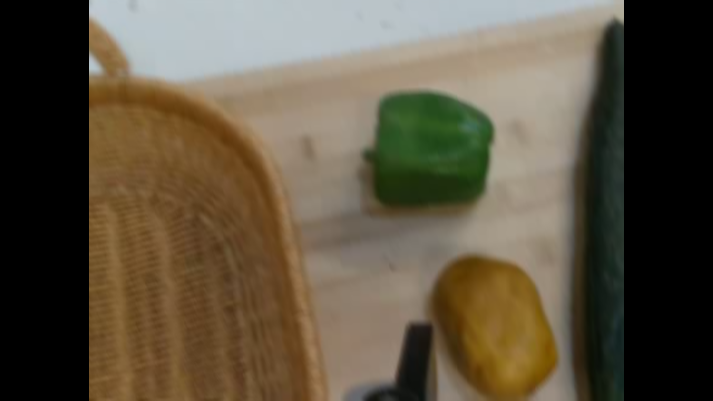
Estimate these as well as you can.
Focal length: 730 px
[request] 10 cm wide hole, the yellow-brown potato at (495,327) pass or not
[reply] yes
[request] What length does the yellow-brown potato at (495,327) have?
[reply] 9.2 cm
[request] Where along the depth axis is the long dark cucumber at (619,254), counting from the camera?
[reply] 46.0 cm
